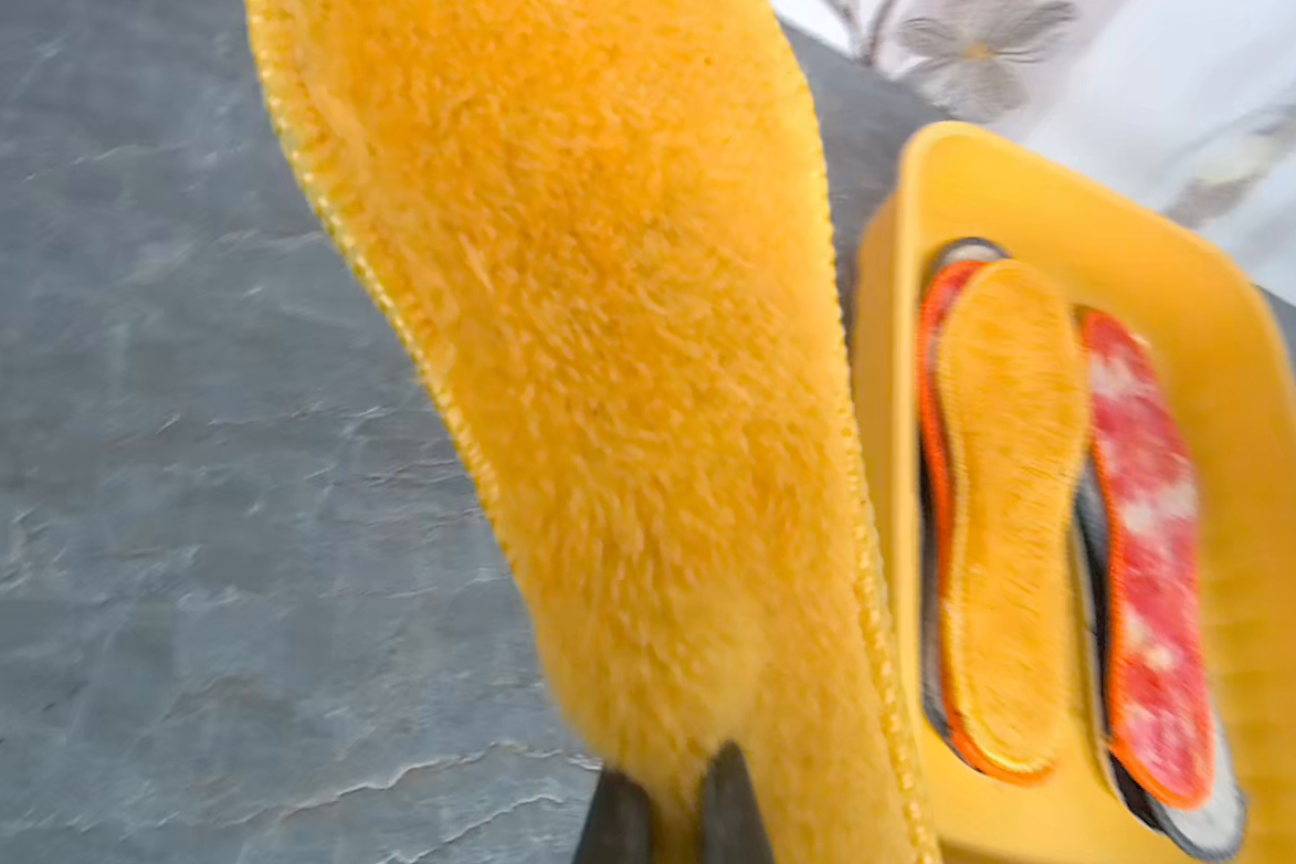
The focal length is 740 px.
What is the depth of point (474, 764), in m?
0.241
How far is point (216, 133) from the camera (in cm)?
29.1
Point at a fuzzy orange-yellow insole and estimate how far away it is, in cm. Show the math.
Pixel: (1010, 373)
Edges: (1006, 260), (1019, 780)
Apparent size = √((1019 - 1006)² + (780 - 260)²) = 520 px
Physical size ≈ 22.7 cm
Depth = focal length · physical size / apparent size = 740 · 22.7 / 520 = 32.3 cm
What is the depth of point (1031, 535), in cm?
31.1
